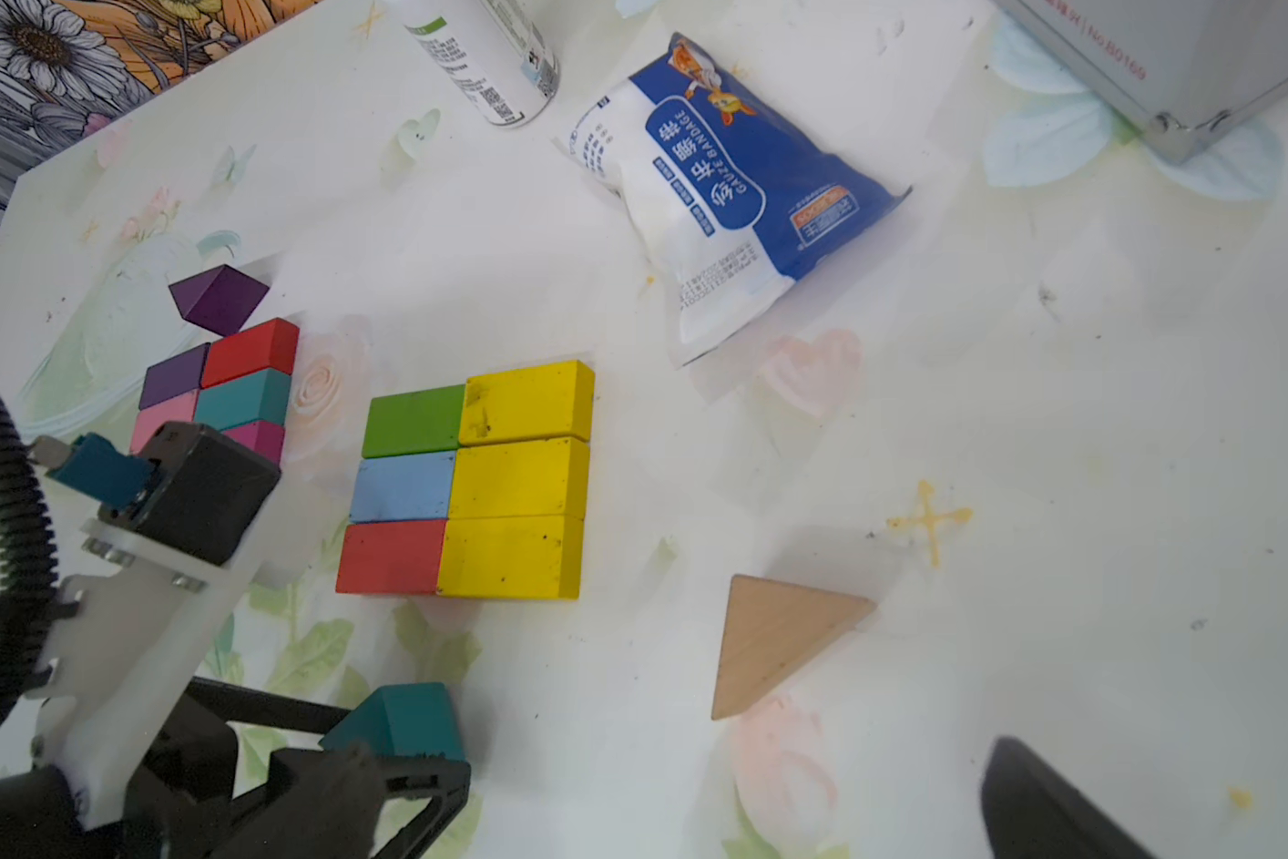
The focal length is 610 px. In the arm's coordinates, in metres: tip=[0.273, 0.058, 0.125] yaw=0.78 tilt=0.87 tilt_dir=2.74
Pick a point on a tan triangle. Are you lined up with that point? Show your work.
Tan triangle: pixel (782, 622)
Going straight down, the gripper lands at: (830, 702)
Gap right in the image: about -0.007 m
Gap up in the image: about 0.023 m
Image right, in the arm's axes = (cos(yaw), sin(yaw)) = (cos(0.78), sin(0.78)) = (0.711, 0.703)
Image up, in the arm's axes = (-sin(yaw), cos(yaw)) = (-0.703, 0.711)
Move = gap right * image right + gap up * image up = -0.007 * (0.711, 0.703) + 0.023 * (-0.703, 0.711) = (-0.021, 0.011) m
Target = tip + move = (0.273, 0.058) + (-0.021, 0.011) = (0.252, 0.069) m
Distance to move = sqrt((-0.021)^2 + 0.011^2) = 0.024 m
Lined up (within 0.02 m)? 0.024 >= 0.02, so no
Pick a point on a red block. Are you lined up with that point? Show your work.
Red block: pixel (387, 554)
Going straight down, the gripper lands at: (830, 702)
Gap right in the image: about -0.190 m
Gap up in the image: about 0.050 m
Image right, in the arm's axes = (cos(yaw), sin(yaw)) = (cos(0.78), sin(0.78)) = (0.711, 0.703)
Image up, in the arm's axes = (-sin(yaw), cos(yaw)) = (-0.703, 0.711)
Move = gap right * image right + gap up * image up = -0.190 * (0.711, 0.703) + 0.050 * (-0.703, 0.711) = (-0.170, -0.098) m
Target = tip + move = (0.273, 0.058) + (-0.170, -0.098) = (0.103, -0.040) m
Distance to move = sqrt((-0.170)^2 + (-0.098)^2) = 0.196 m
Lined up (within 0.02 m)? 0.196 >= 0.02, so no
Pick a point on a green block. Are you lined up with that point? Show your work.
Green block: pixel (412, 421)
Going straight down, the gripper lands at: (830, 702)
Gap right in the image: about -0.187 m
Gap up in the image: about 0.107 m
Image right, in the arm's axes = (cos(yaw), sin(yaw)) = (cos(0.78), sin(0.78)) = (0.711, 0.703)
Image up, in the arm's axes = (-sin(yaw), cos(yaw)) = (-0.703, 0.711)
Move = gap right * image right + gap up * image up = -0.187 * (0.711, 0.703) + 0.107 * (-0.703, 0.711) = (-0.208, -0.055) m
Target = tip + move = (0.273, 0.058) + (-0.208, -0.055) = (0.065, 0.003) m
Distance to move = sqrt((-0.208)^2 + (-0.055)^2) = 0.215 m
Lined up (within 0.02 m)? 0.215 >= 0.02, so no
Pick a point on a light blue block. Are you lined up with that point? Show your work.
Light blue block: pixel (399, 485)
Going straight down, the gripper lands at: (830, 702)
Gap right in the image: about -0.189 m
Gap up in the image: about 0.079 m
Image right, in the arm's axes = (cos(yaw), sin(yaw)) = (cos(0.78), sin(0.78)) = (0.711, 0.703)
Image up, in the arm's axes = (-sin(yaw), cos(yaw)) = (-0.703, 0.711)
Move = gap right * image right + gap up * image up = -0.189 * (0.711, 0.703) + 0.079 * (-0.703, 0.711) = (-0.190, -0.077) m
Target = tip + move = (0.273, 0.058) + (-0.190, -0.077) = (0.083, -0.019) m
Distance to move = sqrt((-0.190)^2 + (-0.077)^2) = 0.205 m
Lined up (within 0.02 m)? 0.205 >= 0.02, so no
